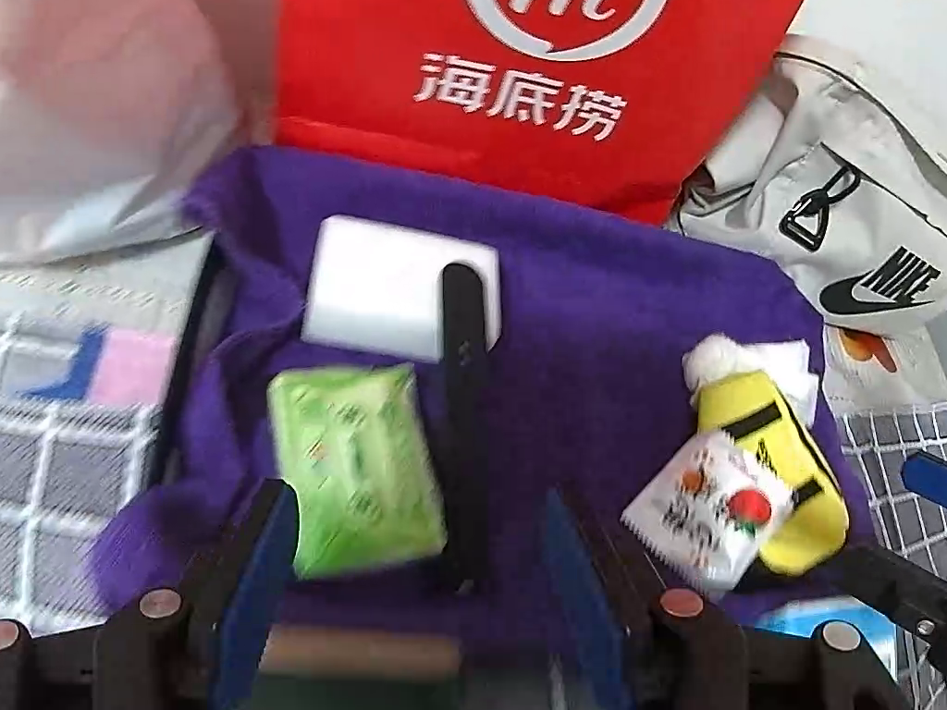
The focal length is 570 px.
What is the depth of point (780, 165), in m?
0.281
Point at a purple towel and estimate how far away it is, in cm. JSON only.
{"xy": [606, 301], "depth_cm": 29.8}
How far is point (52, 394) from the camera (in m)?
0.207
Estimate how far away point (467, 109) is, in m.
0.244
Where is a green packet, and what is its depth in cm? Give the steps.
Position in the image: (349, 439)
Opposite edges: (340, 367), (373, 567)
Apparent span = sqrt((373 - 340)^2 + (567 - 367)^2) = 203 px
Actual span ≈ 7.4 cm
Depth = focal length * actual span / apparent span = 570 * 7.4 / 203 = 20.8 cm
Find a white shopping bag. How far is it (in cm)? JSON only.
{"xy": [5, 79], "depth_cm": 12.7}
